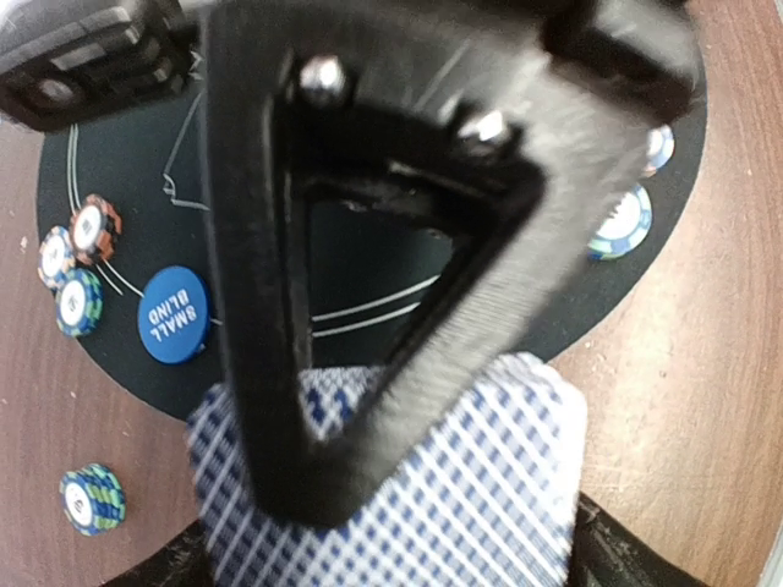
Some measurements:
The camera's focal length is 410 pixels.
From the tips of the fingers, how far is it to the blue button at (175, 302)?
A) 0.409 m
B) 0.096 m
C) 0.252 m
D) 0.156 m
D
